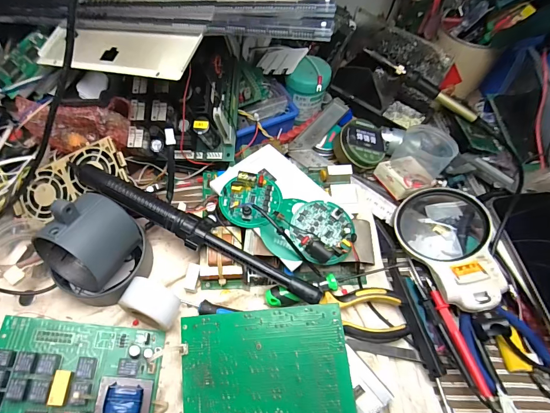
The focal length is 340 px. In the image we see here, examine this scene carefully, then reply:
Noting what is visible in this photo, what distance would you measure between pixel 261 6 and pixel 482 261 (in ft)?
1.119

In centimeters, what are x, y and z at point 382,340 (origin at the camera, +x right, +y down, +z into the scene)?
(10.9, 13.9, 35.3)

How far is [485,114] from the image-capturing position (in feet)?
1.810

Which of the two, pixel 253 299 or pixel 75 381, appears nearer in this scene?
pixel 75 381

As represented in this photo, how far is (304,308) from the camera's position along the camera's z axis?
0.329 meters

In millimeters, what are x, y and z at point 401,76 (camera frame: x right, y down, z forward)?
(173, -180, 520)

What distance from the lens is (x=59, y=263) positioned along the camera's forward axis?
341mm

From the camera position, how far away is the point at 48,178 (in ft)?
1.290

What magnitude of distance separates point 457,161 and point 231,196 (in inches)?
12.21

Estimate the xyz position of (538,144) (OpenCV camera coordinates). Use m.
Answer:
(0.332, -0.075, 0.486)

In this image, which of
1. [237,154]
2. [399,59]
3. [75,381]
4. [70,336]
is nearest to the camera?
[75,381]

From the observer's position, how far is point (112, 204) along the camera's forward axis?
337 millimetres

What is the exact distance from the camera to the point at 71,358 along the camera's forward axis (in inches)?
12.09

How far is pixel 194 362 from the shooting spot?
32.0 cm

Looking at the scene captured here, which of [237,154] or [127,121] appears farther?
[237,154]

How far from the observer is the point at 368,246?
0.392 meters

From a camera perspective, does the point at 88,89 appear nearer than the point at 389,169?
Yes

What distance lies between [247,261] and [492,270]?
252 millimetres

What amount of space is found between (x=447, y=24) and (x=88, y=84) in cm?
49.1

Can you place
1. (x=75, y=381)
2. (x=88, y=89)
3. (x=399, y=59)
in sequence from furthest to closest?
(x=399, y=59)
(x=88, y=89)
(x=75, y=381)

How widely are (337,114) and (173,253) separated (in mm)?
306

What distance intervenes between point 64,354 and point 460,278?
0.415 meters

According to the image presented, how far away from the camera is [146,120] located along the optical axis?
0.404 meters
